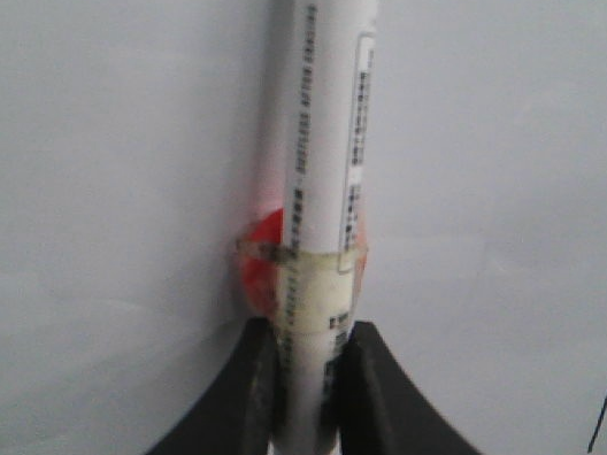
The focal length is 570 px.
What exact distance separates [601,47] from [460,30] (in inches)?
1.86

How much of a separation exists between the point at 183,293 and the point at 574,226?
119mm

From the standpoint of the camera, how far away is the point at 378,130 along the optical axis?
0.132m

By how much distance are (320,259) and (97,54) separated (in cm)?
5.3

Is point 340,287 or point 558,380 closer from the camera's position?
point 340,287

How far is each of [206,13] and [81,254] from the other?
0.053 meters

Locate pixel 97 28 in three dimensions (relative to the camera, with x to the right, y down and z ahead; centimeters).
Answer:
(-3.5, -3.4, 9.7)

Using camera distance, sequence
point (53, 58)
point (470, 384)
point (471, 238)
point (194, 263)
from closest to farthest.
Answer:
point (53, 58) → point (194, 263) → point (471, 238) → point (470, 384)

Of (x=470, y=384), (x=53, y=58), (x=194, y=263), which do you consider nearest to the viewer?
(x=53, y=58)

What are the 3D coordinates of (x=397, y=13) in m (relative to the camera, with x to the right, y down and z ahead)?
(0.020, -0.047, 0.122)

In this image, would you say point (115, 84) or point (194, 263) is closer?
point (115, 84)

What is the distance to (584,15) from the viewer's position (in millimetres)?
143

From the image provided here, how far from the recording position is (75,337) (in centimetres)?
12.2

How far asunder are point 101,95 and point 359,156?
4.8 centimetres

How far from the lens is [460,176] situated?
0.147 m

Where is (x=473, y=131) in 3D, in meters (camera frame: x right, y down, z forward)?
(0.043, -0.024, 0.143)

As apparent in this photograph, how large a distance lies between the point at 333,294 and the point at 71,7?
68mm

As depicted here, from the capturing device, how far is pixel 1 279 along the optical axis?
112mm

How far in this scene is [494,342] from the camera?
0.178m

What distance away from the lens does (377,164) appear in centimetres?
13.5

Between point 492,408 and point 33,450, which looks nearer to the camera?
point 33,450

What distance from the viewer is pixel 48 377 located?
12.3 centimetres

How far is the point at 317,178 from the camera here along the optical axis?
0.101m
